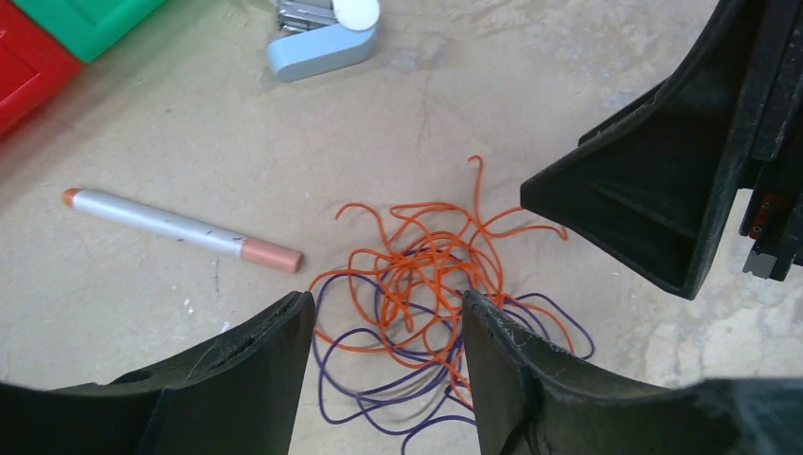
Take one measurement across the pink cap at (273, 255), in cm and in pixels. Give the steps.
True size ≈ 3.1 cm
Edges: (243, 247), (299, 263)
Size in pixels = √((299 - 243)² + (263 - 247)²) = 58 px
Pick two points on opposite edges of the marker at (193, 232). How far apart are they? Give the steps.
True size ≈ 12.4 cm
Edges: (64, 193), (299, 265)
Size in pixels = √((299 - 64)² + (265 - 193)²) = 246 px
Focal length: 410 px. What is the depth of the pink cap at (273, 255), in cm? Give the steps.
Distance from the camera = focal length × true size / size in pixels = 410 × 3.1 / 58 = 21.9 cm
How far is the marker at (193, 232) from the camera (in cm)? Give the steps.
Distance from the camera = focal length × true size / size in pixels = 410 × 12.4 / 246 = 20.7 cm
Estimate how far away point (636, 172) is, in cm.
13.8
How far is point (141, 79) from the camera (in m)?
0.228
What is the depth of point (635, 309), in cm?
27.0
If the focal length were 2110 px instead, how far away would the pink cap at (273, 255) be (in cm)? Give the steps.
Distance from the camera = focal length × true size / size in pixels = 2110 × 3.1 / 58 = 112.8 cm
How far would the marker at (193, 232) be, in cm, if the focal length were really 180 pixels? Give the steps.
Distance from the camera = focal length × true size / size in pixels = 180 × 12.4 / 246 = 9.1 cm
